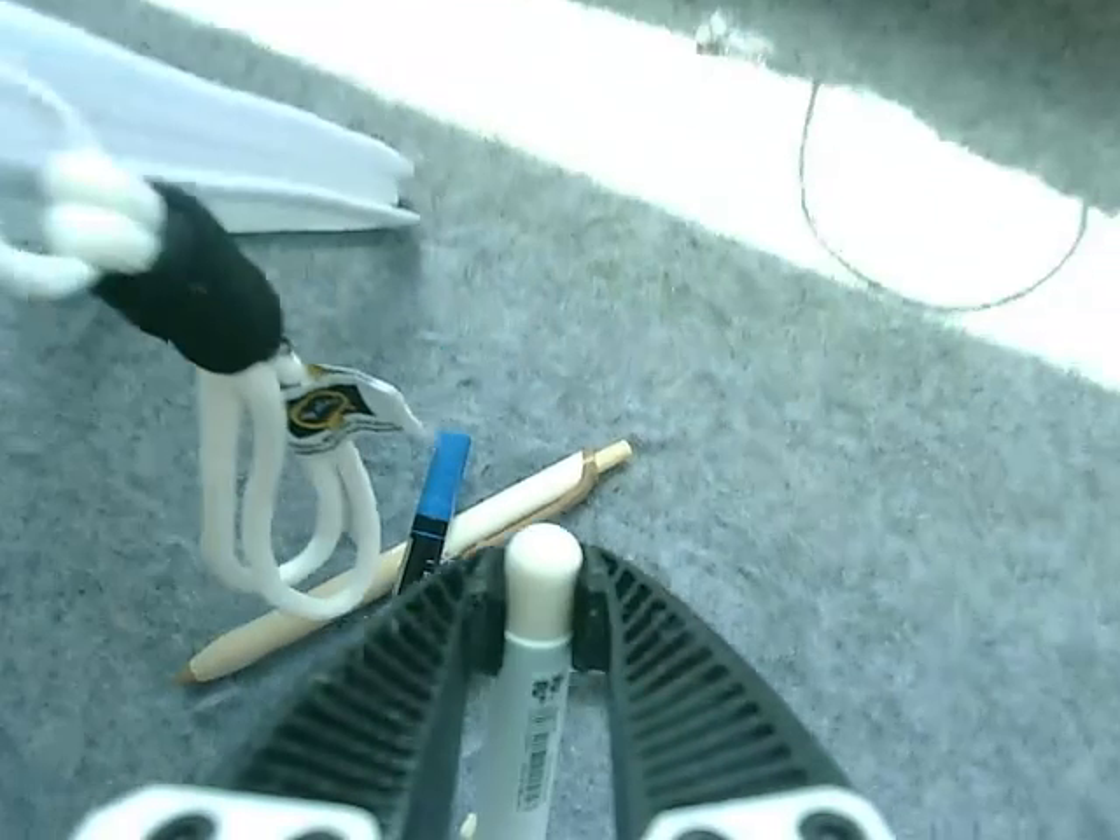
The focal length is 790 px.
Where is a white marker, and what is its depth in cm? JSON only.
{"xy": [522, 718], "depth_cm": 12.7}
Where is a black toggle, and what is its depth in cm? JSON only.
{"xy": [195, 289], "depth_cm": 13.6}
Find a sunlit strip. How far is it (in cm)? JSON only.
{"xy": [578, 90], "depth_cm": 28.2}
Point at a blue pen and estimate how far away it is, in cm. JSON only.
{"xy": [440, 499], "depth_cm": 22.2}
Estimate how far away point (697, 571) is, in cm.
23.1
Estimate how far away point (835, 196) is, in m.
0.265
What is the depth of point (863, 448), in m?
0.240
